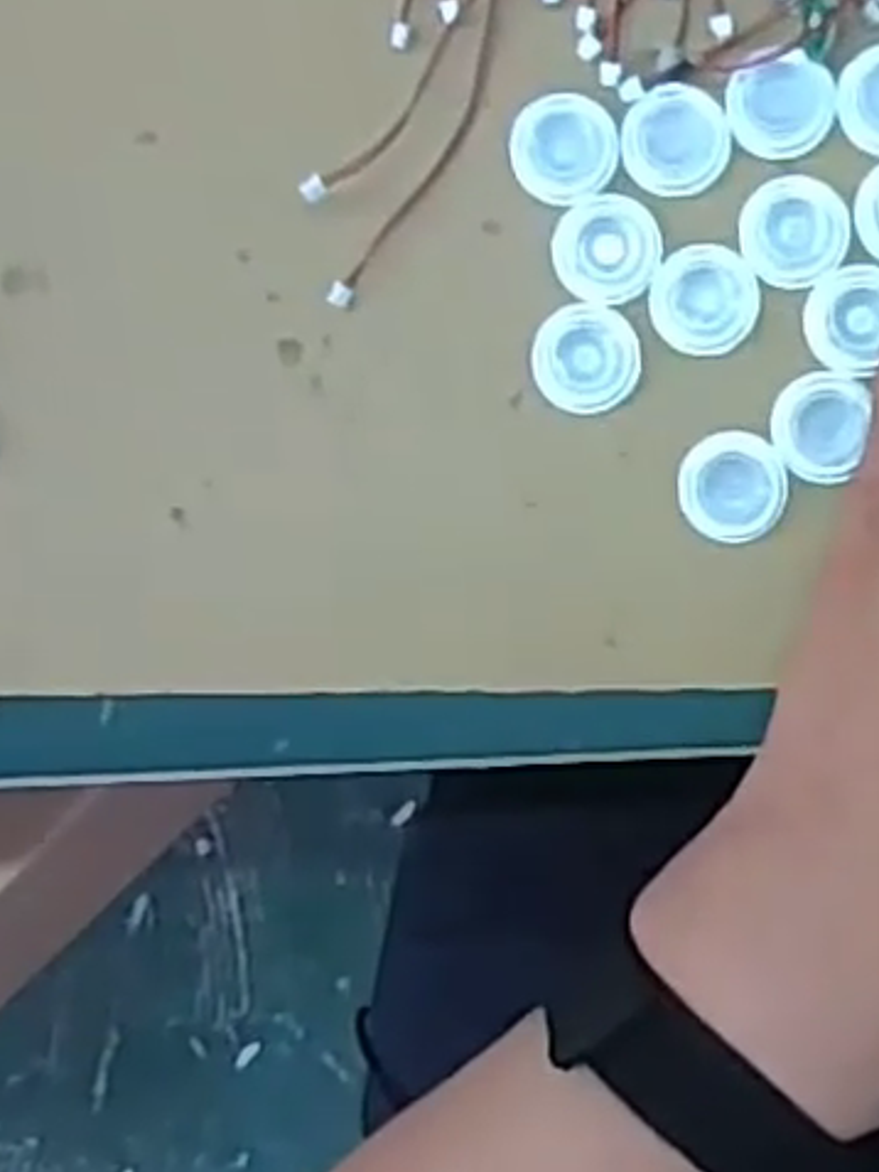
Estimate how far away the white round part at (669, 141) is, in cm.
34.0
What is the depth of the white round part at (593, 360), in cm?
34.5
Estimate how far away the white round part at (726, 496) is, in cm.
34.4
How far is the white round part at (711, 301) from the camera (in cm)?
34.1
